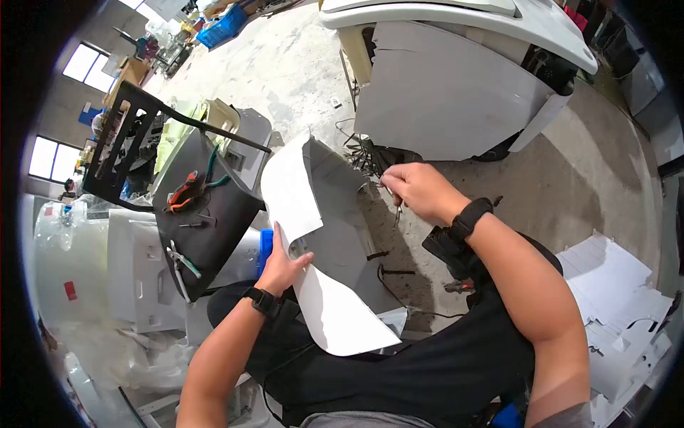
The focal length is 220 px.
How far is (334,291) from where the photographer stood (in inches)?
16.01

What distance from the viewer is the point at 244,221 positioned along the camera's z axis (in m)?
0.457

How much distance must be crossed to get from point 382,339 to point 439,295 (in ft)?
1.473

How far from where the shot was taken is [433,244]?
0.921 ft

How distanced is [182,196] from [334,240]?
1.680ft

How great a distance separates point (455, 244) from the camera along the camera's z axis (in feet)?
0.842

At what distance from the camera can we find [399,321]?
49.6cm

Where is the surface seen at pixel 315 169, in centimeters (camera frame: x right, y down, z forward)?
(-11.8, -15.6, 59.0)

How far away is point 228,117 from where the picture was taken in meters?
0.777

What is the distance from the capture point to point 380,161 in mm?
776

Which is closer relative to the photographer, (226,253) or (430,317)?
(226,253)

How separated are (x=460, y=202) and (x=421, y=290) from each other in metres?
0.553

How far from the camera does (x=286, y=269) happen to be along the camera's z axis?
0.368 m

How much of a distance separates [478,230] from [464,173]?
0.610 meters

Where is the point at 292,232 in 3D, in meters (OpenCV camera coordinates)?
(-0.136, 0.015, 0.443)

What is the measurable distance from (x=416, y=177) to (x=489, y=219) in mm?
111

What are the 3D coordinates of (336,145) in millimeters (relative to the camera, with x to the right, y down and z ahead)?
(-90, -339, 886)

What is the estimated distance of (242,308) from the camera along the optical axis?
11.69 inches

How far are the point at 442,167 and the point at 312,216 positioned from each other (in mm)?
547
